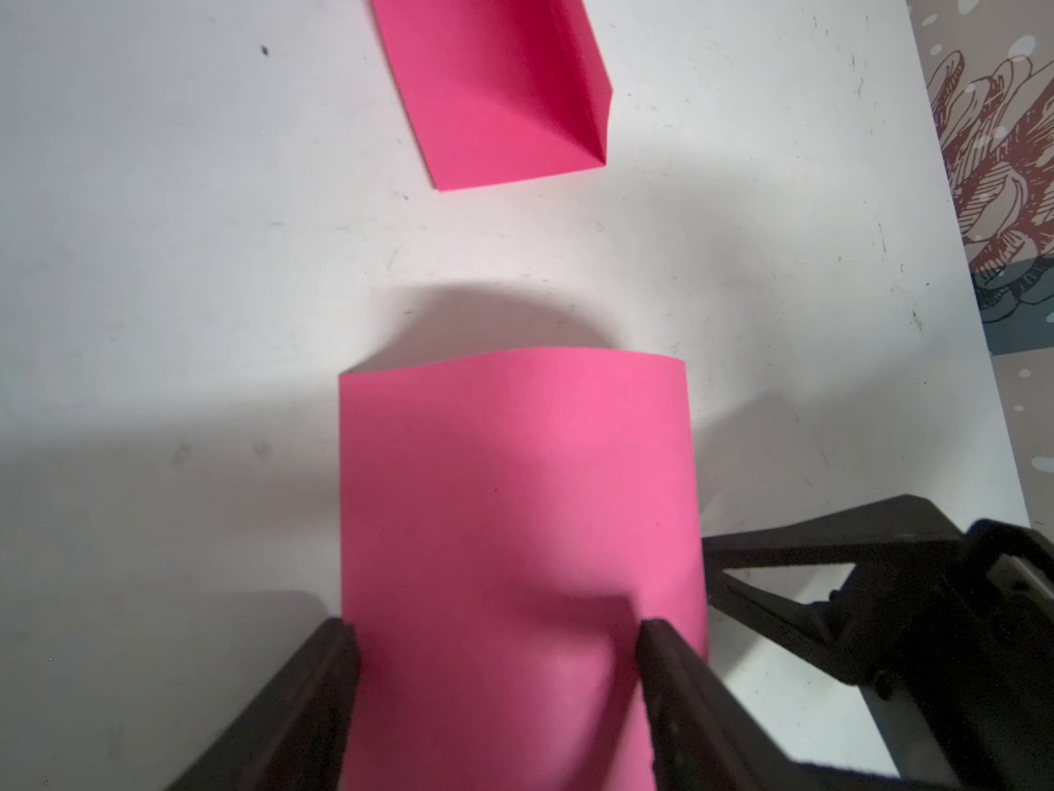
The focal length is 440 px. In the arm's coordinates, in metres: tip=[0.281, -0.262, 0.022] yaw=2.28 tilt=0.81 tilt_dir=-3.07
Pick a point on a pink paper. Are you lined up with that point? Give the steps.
Pink paper: pixel (524, 536)
Going straight down, the gripper lands at: (496, 637)
Gap right in the image: about -0.002 m
Gap up in the image: about 0.022 m
Image right, in the arm's axes = (cos(yaw), sin(yaw)) = (cos(2.28), sin(2.28)) = (-0.651, 0.759)
Image up, in the arm's axes = (-sin(yaw), cos(yaw)) = (-0.759, -0.651)
Move = gap right * image right + gap up * image up = -0.002 * (-0.651, 0.759) + 0.022 * (-0.759, -0.651) = (-0.015, -0.016) m
Target = tip + move = (0.281, -0.262) + (-0.015, -0.016) = (0.266, -0.278) m
Length of the move = sqrt((-0.015)^2 + (-0.016)^2) = 0.022 m
Lined up (within 0.02 m)? 0.022 >= 0.02, so no
